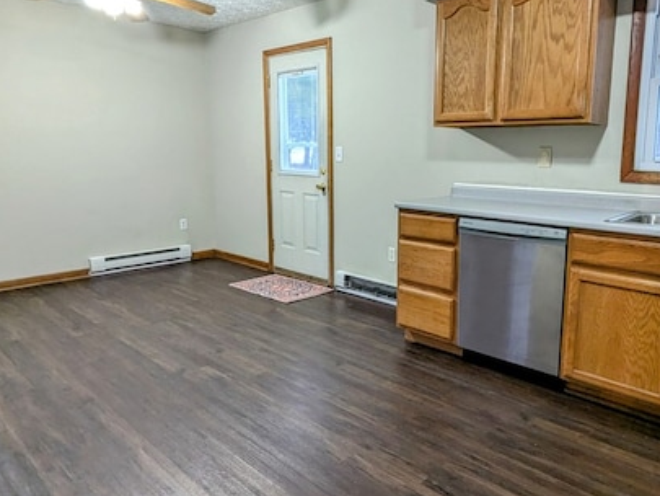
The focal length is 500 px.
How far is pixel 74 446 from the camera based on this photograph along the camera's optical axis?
86.1 inches

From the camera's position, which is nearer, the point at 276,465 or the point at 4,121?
the point at 276,465

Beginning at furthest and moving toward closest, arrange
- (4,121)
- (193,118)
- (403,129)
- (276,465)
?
(193,118), (4,121), (403,129), (276,465)

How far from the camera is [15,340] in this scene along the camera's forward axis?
338 cm

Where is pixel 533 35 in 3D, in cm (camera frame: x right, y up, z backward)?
(105, 109, -245)

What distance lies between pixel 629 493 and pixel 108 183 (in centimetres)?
465

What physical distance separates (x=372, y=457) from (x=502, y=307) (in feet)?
3.41

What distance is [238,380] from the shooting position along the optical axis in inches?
106

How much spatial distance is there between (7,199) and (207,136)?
1849 mm

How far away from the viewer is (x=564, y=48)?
2.34m

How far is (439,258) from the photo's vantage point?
9.13 ft

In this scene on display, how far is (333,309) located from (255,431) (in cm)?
164

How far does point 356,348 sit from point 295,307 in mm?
922

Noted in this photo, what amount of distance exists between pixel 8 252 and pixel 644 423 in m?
4.66

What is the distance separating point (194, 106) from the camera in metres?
5.36

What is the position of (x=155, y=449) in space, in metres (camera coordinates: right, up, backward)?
(-0.67, -0.79, -2.13)

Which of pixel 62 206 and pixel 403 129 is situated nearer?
pixel 403 129

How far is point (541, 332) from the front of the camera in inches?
93.3

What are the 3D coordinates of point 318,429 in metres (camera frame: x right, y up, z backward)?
(-0.04, -0.77, -2.18)

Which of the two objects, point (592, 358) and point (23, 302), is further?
point (23, 302)

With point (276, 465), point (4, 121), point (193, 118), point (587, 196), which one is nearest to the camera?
point (276, 465)

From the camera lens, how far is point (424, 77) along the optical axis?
3.34 metres

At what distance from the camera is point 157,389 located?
2.64m
